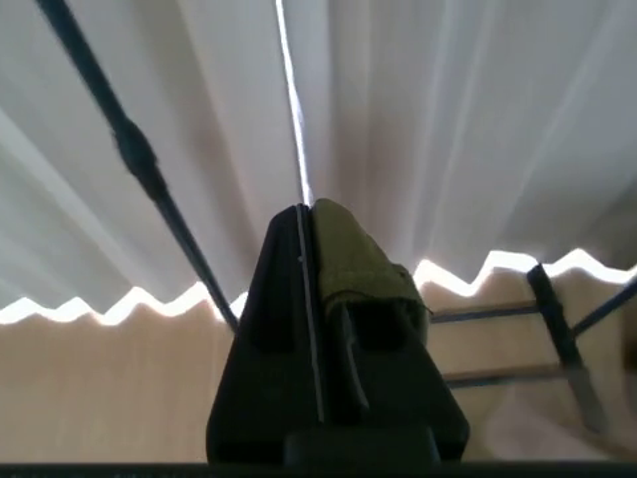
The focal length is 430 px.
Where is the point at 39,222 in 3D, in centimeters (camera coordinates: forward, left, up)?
(84.5, 58.3, 3.5)

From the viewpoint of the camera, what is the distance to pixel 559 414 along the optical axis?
1.017 metres

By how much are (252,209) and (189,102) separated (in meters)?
0.290

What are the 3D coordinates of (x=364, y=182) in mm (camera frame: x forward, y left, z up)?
(821, -82, 106)

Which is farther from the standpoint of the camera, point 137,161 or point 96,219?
point 96,219

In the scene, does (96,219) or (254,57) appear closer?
(254,57)

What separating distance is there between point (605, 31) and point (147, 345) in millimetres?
1166

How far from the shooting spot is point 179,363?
1.137 m

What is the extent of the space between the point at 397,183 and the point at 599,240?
0.583m

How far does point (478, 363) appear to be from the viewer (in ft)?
3.568

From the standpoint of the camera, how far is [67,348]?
3.882ft

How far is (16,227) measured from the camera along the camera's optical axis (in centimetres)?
83.9

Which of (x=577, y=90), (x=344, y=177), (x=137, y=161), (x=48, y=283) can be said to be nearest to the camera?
(x=137, y=161)

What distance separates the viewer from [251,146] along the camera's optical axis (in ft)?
2.250

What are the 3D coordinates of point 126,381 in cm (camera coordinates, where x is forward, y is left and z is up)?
(112.2, 52.1, -38.7)

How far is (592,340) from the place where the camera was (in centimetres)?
109.5

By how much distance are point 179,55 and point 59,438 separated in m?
1.036

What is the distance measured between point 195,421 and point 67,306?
1.737 feet

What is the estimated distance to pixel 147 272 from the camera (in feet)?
3.361

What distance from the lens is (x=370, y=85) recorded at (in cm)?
63.0

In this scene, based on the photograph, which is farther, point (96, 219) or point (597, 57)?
point (96, 219)

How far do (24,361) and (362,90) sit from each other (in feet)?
3.951

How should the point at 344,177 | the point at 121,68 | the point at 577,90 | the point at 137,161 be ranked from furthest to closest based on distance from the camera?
the point at 344,177
the point at 577,90
the point at 121,68
the point at 137,161
